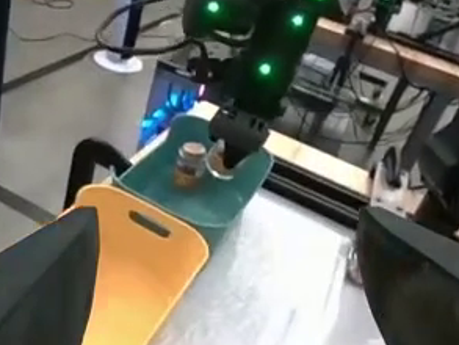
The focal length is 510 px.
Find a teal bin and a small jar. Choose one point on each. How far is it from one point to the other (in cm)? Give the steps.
Teal bin: at (209, 204), depth ≈ 65.5 cm
Small jar: at (191, 154), depth ≈ 64.3 cm
Offset in the image plane ≈ 6.8 cm
Depth offset = 65.5 - 64.3 = 1.2 cm
Straight-line distance = √(offset in the image plane² + depth offset²) = √(6.8² + 1.2²) = 6.9 cm
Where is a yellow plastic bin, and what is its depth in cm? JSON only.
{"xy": [154, 250], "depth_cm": 50.9}
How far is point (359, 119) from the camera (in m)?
2.826
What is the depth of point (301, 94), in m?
2.723
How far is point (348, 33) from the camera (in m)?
1.623
